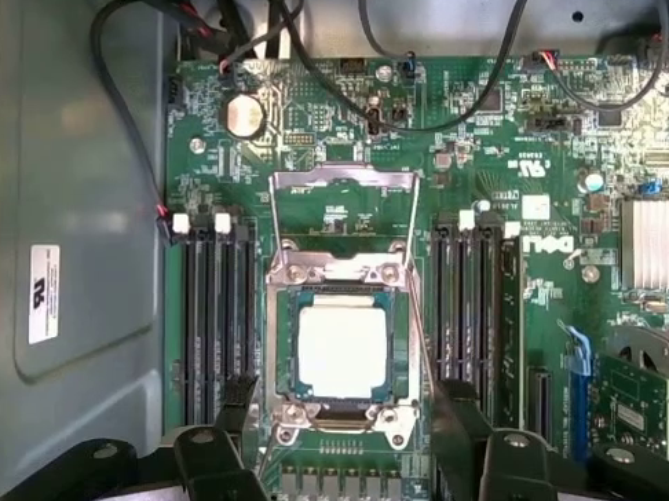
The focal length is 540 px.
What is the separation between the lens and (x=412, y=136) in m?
0.270

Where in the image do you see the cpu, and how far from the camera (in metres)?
(343, 351), 0.264 metres

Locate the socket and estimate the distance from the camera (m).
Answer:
[343, 425], 0.268 m

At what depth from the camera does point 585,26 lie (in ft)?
0.924

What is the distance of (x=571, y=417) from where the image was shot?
10.66 inches

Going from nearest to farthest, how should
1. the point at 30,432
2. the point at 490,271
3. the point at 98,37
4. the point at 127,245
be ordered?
the point at 30,432, the point at 98,37, the point at 127,245, the point at 490,271

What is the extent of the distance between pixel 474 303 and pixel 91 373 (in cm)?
17.4

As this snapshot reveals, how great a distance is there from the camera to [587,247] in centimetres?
27.0

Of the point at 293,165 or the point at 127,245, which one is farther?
the point at 293,165

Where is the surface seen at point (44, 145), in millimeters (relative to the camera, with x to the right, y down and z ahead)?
(-89, -32, 160)

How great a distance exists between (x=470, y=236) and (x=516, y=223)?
0.022 m

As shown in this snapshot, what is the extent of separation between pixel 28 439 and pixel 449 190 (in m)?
0.205

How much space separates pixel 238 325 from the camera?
0.270 m

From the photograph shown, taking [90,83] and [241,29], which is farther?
[241,29]

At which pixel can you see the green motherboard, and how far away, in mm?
(485, 145), 270 mm

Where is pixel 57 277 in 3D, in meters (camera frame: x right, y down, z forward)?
(-0.091, 0.009, 0.172)

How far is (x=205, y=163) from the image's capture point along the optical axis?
27.2 cm

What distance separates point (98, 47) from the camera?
0.614ft

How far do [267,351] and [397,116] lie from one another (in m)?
0.132

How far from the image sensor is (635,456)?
0.101 m
